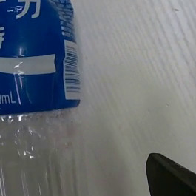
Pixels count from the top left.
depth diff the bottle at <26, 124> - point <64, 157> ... -3.7 cm
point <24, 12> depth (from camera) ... 14.8 cm
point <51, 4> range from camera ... 15.8 cm
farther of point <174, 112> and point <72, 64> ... point <174, 112>
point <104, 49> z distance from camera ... 20.4 cm
